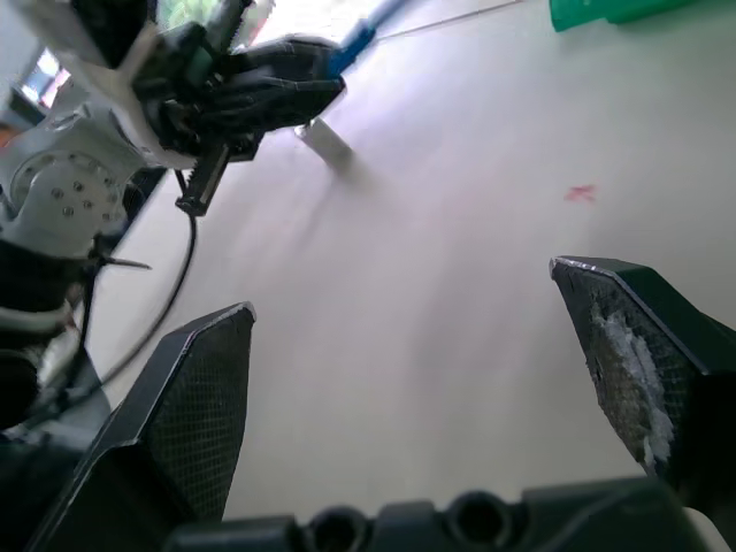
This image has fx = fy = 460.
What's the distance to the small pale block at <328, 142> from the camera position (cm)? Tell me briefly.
34.1 centimetres or so.

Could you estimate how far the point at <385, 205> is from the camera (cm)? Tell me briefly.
28.0 centimetres or so.

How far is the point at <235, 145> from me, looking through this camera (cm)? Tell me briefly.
I'd estimate 22.4 centimetres.

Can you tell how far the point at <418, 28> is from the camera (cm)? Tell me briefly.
Roughly 37.1 centimetres.

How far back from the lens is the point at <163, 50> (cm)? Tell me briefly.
I'd estimate 19.8 centimetres.

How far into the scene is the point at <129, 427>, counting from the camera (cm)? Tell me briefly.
Roughly 6.0 centimetres.

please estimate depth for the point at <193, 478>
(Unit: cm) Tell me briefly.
6.7 centimetres or so.

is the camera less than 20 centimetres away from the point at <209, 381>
yes

